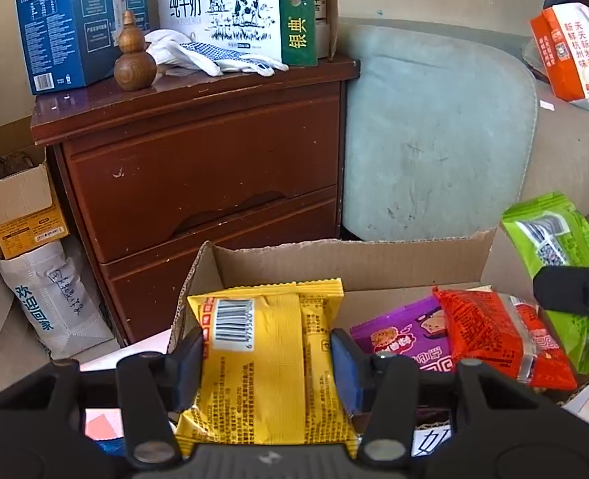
Comparing pixel <279, 356> and pixel <494, 282>, the smaller distance from the camera belongs to pixel <279, 356>.
Comparing pixel <403, 286> and pixel <444, 305>, the smaller distance from the camera belongs to pixel <444, 305>.
Comparing pixel <40, 83> and pixel <491, 56>, the smaller distance from the camera belongs to pixel <491, 56>.
The camera sees pixel <367, 306> at a depth of 14.3 in.
The real-world distance between pixel <367, 306> and pixel <40, 83> is approximately 23.8 in.
The actual distance between pixel <279, 356> and pixel <491, 56> is close to 17.7 in.
